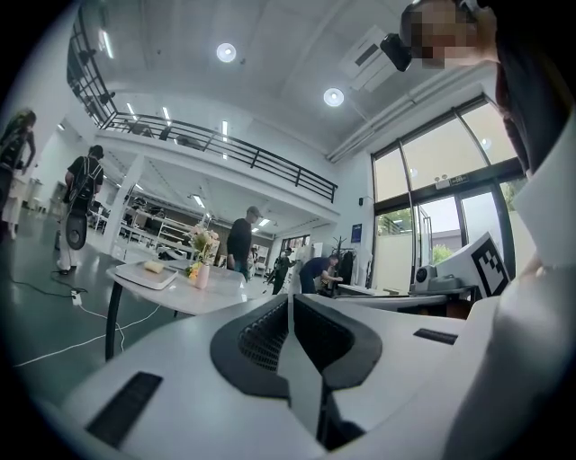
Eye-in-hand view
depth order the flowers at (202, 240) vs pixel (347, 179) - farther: pixel (347, 179)
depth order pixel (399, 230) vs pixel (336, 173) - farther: pixel (336, 173)
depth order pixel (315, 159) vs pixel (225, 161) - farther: pixel (315, 159)
